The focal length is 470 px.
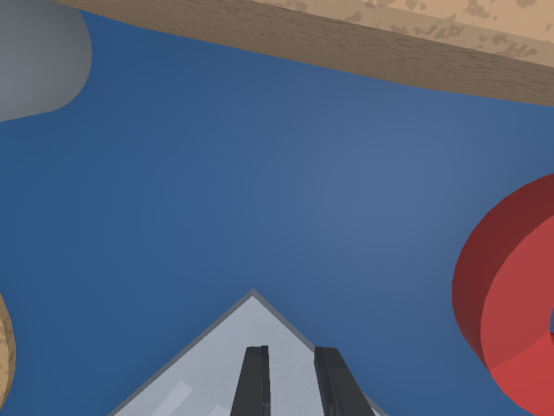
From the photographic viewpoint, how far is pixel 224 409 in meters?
0.139

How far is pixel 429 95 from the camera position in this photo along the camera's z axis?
0.389 ft

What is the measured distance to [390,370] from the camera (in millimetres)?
141

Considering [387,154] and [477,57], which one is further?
[387,154]

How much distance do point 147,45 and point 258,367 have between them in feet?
0.268

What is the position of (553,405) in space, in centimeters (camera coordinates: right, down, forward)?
(6.9, 5.0, 12.2)

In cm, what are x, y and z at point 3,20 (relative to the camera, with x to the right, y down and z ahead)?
(-4.5, -3.1, 7.5)

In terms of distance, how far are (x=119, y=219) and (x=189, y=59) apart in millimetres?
46

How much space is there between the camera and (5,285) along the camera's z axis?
132mm

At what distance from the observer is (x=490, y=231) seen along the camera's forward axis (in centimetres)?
12.2

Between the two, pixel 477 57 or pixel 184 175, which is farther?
pixel 184 175

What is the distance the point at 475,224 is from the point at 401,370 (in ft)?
0.157

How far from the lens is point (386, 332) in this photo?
0.137 metres

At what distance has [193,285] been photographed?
0.132m

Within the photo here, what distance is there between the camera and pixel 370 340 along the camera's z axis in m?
0.138

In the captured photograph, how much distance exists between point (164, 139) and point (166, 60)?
0.064 ft
